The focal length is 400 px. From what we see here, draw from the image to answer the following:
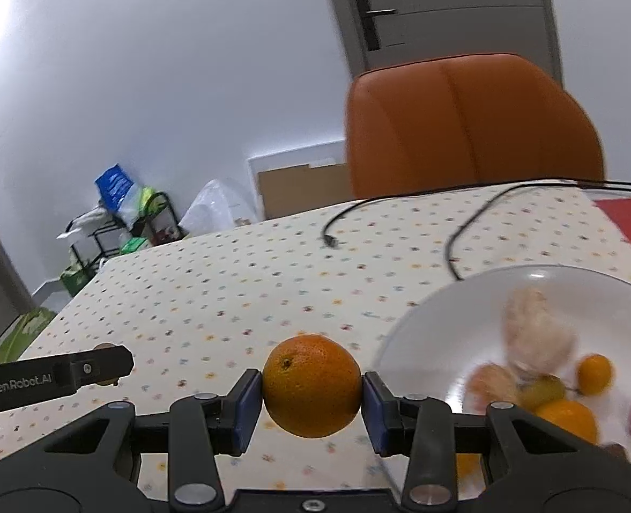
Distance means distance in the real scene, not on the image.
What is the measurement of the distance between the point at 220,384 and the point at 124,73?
1.823m

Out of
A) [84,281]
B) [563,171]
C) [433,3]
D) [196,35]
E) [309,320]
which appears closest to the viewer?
[309,320]

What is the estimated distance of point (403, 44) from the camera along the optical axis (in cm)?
138.9

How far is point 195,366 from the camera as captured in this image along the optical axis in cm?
31.5

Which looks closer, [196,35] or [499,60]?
[499,60]

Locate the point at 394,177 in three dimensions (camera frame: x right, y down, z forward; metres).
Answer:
(0.110, -0.110, 0.546)

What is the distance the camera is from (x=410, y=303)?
316mm

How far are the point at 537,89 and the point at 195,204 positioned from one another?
1.417 meters

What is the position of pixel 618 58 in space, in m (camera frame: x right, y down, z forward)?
(0.918, -0.624, 0.850)

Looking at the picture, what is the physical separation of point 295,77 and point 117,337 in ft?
4.650

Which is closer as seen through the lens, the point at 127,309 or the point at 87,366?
the point at 87,366

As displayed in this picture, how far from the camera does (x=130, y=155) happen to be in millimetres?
1812

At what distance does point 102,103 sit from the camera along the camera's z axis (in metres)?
1.686

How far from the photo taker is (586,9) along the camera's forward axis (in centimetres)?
92.4

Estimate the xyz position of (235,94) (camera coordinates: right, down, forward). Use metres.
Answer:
(-0.341, -0.696, 1.602)

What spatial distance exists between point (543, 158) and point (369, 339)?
515mm

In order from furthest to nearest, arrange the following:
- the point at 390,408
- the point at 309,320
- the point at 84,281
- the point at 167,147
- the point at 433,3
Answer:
the point at 84,281 → the point at 167,147 → the point at 433,3 → the point at 309,320 → the point at 390,408

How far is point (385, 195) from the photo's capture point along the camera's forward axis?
1.751 ft

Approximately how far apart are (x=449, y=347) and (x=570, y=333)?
85mm

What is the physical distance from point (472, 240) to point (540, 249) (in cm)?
6.9

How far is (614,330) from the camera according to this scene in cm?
20.6

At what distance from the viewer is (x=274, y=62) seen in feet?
4.953

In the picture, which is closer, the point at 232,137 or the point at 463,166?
the point at 463,166
